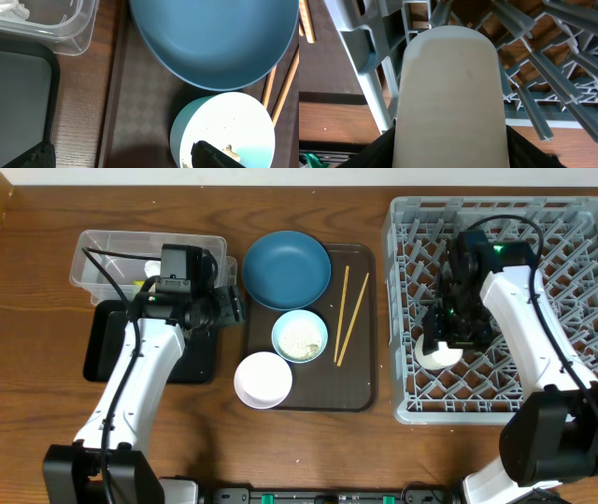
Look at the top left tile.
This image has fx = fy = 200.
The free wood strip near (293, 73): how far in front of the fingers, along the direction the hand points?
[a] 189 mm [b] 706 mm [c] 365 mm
a
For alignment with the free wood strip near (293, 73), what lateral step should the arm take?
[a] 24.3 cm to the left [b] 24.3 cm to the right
b
